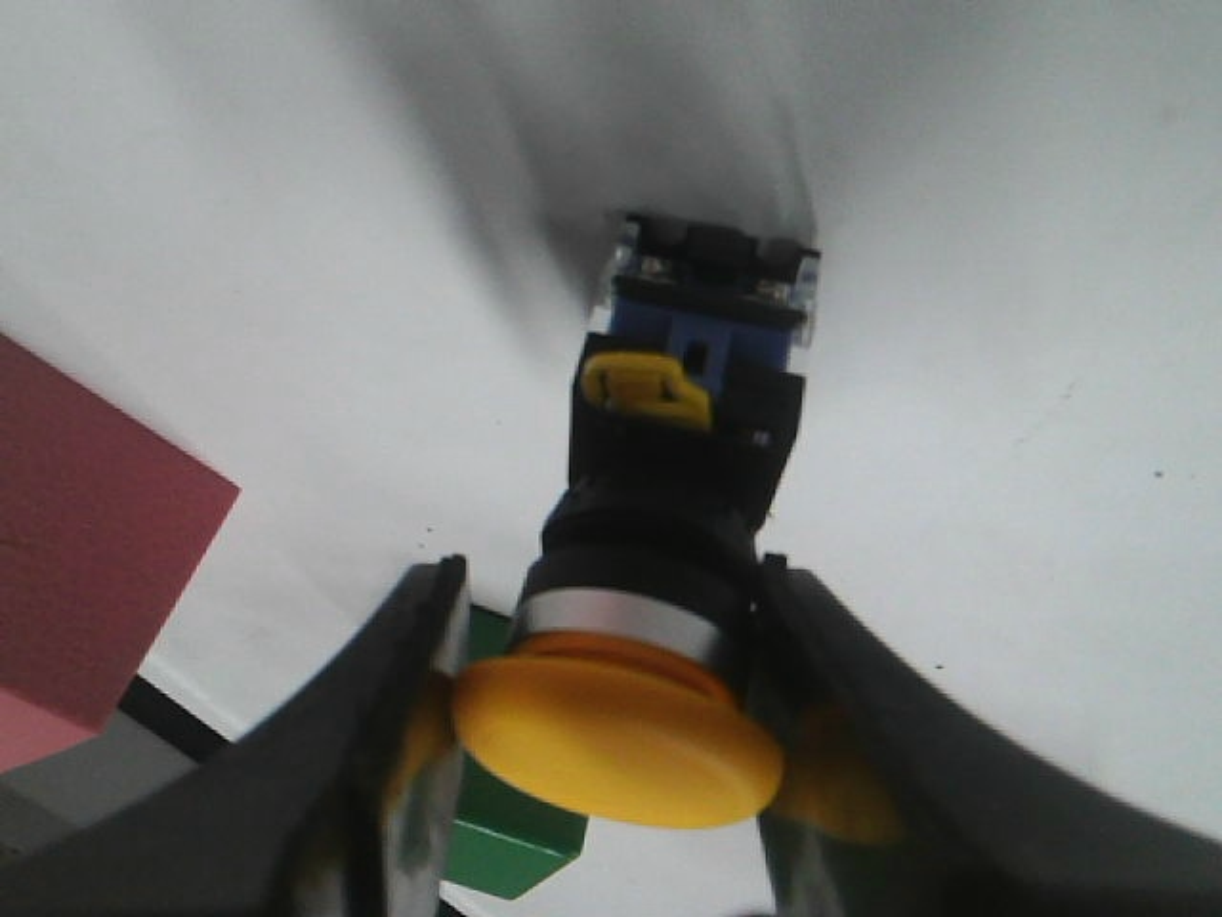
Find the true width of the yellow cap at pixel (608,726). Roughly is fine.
19 mm wide.
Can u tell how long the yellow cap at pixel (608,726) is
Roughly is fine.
34 mm end to end.
